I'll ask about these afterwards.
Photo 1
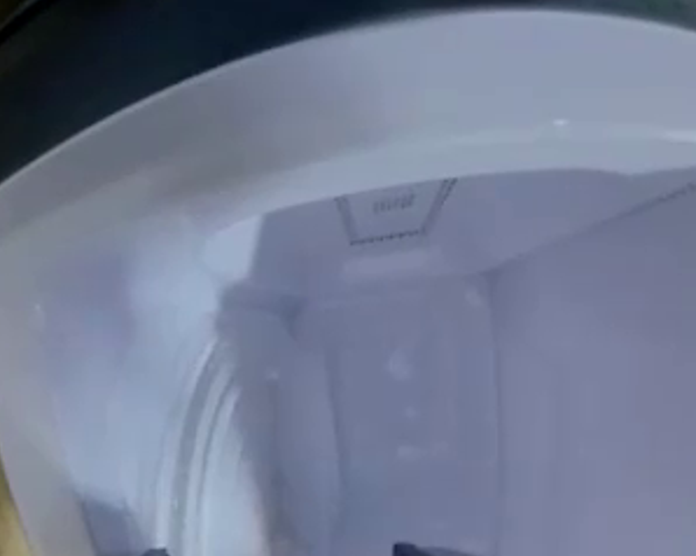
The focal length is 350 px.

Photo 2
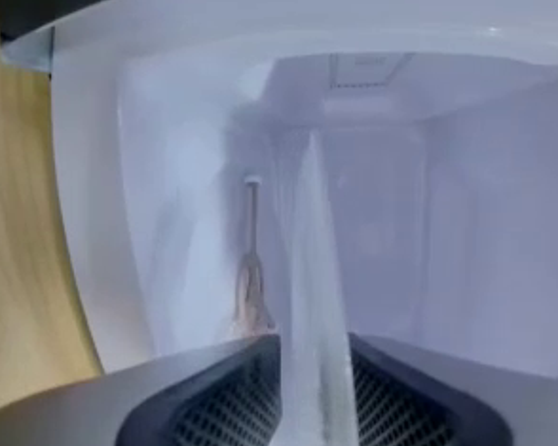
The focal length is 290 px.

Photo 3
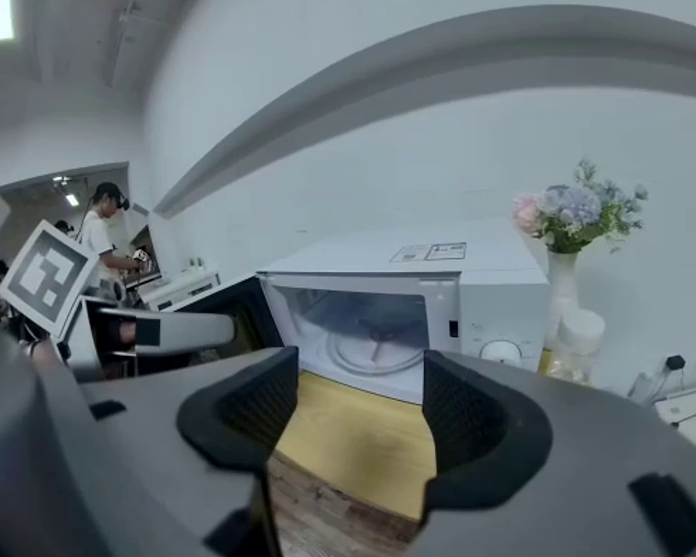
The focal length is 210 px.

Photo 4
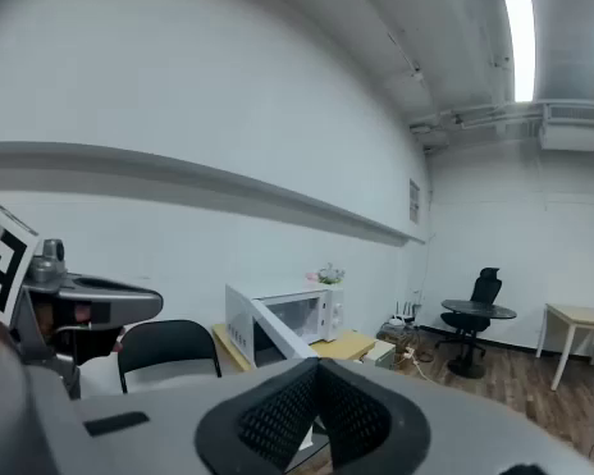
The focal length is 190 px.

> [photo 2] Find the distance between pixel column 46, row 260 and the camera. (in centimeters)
around 9.2 centimetres
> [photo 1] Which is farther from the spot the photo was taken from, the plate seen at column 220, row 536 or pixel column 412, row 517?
pixel column 412, row 517
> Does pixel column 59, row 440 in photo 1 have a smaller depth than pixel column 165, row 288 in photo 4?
yes
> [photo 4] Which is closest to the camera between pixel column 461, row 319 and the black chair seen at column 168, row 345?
the black chair seen at column 168, row 345
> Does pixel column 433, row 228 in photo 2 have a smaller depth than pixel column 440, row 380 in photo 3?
no
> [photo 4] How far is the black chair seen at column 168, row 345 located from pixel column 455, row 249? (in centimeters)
around 336.7 centimetres
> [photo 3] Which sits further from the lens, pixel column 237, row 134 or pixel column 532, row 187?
pixel column 237, row 134
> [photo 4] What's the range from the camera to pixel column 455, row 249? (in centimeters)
around 232.7 centimetres
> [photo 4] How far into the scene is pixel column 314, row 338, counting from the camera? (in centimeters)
around 75.6 centimetres
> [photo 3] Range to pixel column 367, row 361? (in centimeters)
around 40.5 centimetres
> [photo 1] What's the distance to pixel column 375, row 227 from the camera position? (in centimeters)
around 22.4 centimetres
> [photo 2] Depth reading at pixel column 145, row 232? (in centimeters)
around 9.2 centimetres
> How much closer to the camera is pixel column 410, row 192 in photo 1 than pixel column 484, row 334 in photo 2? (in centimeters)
3.5 centimetres
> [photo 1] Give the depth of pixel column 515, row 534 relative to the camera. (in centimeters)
around 23.5 centimetres
